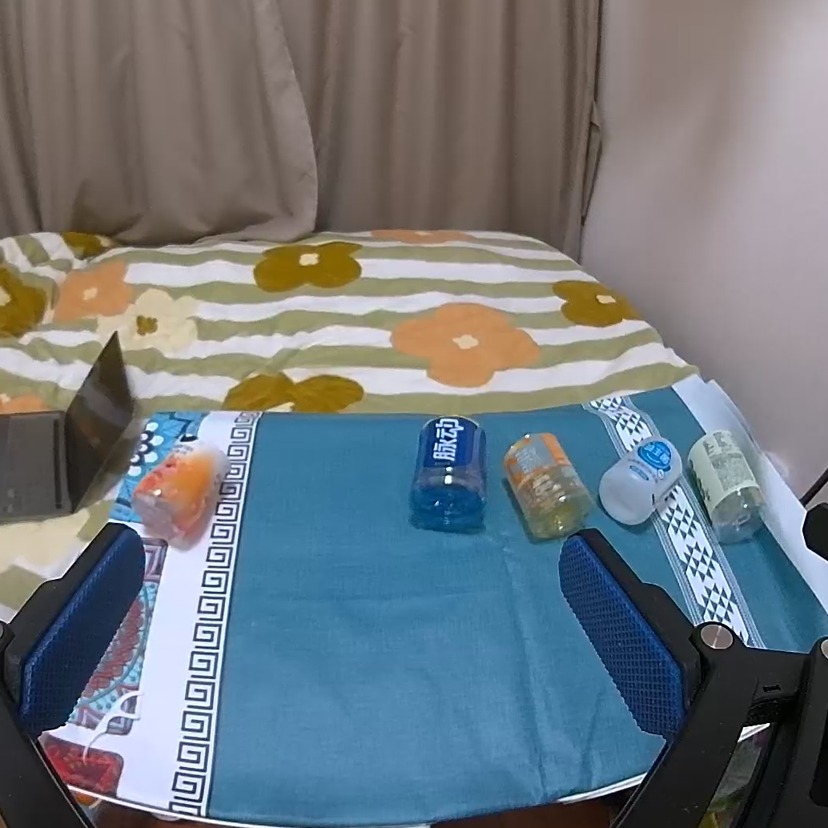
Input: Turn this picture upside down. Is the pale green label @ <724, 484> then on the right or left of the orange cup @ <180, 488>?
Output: Left.
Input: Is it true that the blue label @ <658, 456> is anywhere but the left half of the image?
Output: Yes.
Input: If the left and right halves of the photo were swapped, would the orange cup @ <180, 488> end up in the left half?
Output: No.
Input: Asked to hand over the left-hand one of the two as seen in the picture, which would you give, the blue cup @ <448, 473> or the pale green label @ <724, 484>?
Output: The blue cup.
